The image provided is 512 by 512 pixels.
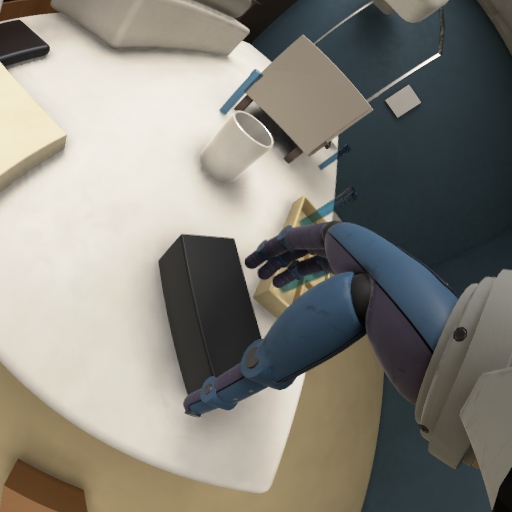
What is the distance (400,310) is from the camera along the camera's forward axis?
62mm

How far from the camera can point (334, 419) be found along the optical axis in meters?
1.33

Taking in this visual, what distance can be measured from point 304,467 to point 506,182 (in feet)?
10.70

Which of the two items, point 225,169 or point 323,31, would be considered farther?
point 323,31

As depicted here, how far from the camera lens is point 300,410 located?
118.4 centimetres

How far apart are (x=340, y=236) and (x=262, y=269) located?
0.404 ft

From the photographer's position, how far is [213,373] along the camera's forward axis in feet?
0.48

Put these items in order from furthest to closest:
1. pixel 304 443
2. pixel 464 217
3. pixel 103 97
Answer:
pixel 464 217 → pixel 304 443 → pixel 103 97

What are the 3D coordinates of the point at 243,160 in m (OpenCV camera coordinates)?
(-0.016, -0.122, 0.286)

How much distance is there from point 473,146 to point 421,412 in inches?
109.66

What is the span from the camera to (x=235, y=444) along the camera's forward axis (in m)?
0.18

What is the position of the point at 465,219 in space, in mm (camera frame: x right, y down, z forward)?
(2418, -421, 1942)

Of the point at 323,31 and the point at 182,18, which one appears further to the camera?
the point at 323,31

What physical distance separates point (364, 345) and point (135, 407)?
231.4 cm

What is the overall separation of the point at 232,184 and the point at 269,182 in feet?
0.33

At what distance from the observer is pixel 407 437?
136.6 centimetres

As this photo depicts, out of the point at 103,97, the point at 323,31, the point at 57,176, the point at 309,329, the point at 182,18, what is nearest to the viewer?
the point at 309,329

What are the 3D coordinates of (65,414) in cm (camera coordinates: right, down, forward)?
(-13.9, 11.6, 10.4)

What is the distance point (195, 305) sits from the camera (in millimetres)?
160

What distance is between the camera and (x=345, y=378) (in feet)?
5.25

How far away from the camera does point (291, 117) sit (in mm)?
430

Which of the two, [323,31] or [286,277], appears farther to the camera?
[323,31]

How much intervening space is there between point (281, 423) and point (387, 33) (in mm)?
2572
